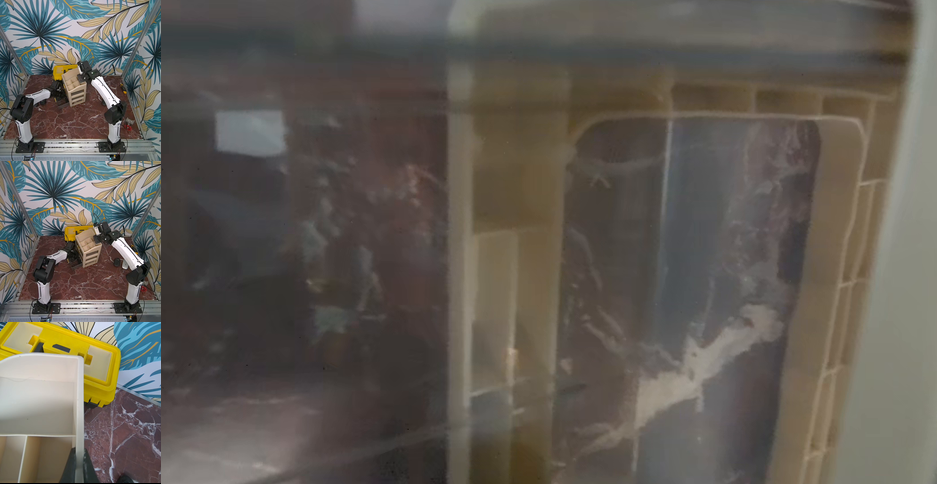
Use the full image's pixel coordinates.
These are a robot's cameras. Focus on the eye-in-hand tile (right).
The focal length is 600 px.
| deeper of the spot at (704, 284) and the spot at (167, 98) | The spot at (704, 284) |
| deeper of the spot at (292, 262) and the spot at (649, 467) | The spot at (649, 467) |
| deeper of the spot at (627, 167) and the spot at (765, 260) | The spot at (765, 260) |
| true distance the spot at (765, 260) to the spot at (627, 167) | 0.071 m |
| Euclidean distance the spot at (167, 98) to the spot at (649, 467) | 0.153 m |
| the spot at (177, 457) depth estimate | 0.095 m |
| Distance (the spot at (292, 262), the spot at (704, 284)) | 0.118 m |
